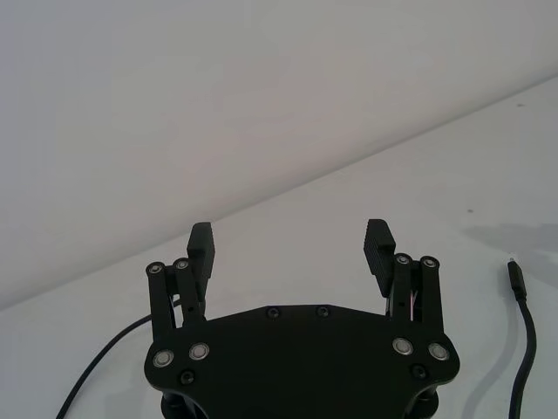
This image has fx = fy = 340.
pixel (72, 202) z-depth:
38.3 cm
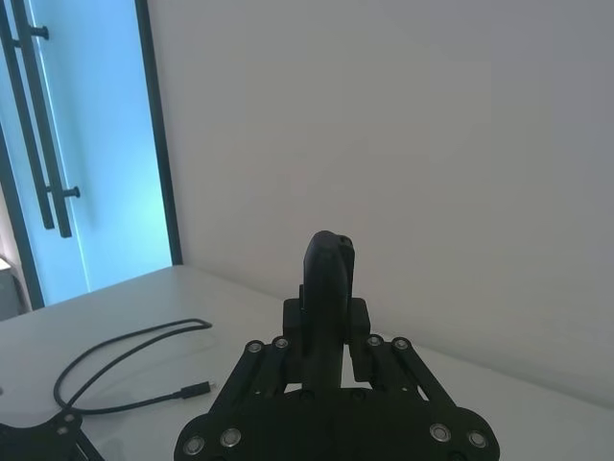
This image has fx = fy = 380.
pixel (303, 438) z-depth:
9.8 cm
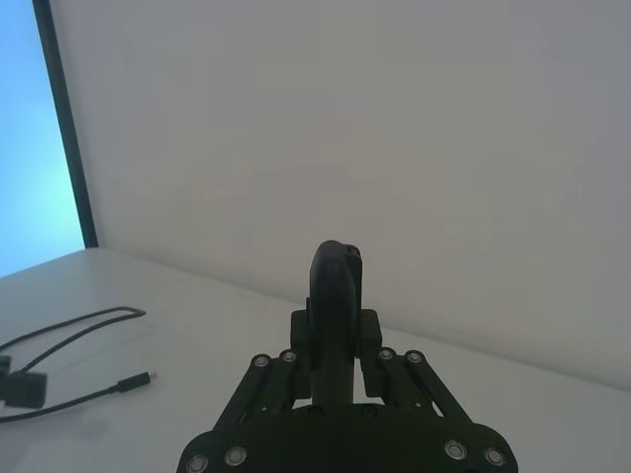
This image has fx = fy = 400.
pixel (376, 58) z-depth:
43.0 cm
